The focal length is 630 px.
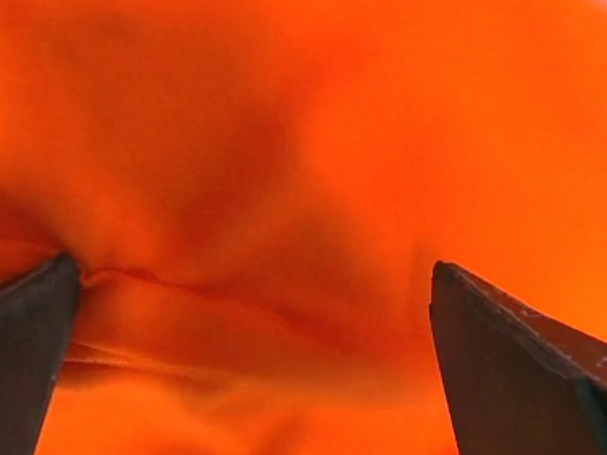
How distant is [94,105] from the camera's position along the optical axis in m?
0.127

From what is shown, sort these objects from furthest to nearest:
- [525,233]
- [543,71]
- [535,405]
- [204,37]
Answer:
[525,233], [543,71], [204,37], [535,405]

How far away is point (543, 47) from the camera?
14.3 centimetres

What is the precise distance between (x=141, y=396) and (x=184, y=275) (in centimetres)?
3.5

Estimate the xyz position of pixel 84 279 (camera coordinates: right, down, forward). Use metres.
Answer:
(-0.050, 0.012, 0.144)

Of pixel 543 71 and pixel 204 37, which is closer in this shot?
pixel 204 37

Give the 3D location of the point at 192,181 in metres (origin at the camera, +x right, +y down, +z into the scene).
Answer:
(-0.024, -0.010, 0.138)

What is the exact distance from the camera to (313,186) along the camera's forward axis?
14.4 cm

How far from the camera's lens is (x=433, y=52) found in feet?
0.454

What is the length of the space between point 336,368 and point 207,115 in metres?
0.074

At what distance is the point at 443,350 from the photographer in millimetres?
140

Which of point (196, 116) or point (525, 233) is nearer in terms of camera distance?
point (196, 116)

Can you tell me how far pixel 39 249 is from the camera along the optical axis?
13.8cm

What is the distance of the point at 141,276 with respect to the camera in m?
0.147

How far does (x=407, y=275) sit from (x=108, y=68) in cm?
8.7

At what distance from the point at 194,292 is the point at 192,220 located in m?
0.019

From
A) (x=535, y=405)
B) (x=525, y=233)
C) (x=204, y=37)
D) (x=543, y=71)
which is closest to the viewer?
(x=535, y=405)

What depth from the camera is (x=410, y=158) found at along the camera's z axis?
0.489 ft

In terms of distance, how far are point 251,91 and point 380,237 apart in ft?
0.159

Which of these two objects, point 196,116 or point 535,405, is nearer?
point 535,405

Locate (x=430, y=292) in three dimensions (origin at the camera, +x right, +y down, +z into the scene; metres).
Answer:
(0.033, 0.017, 0.166)

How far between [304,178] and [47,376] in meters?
0.071

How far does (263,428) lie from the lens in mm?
171
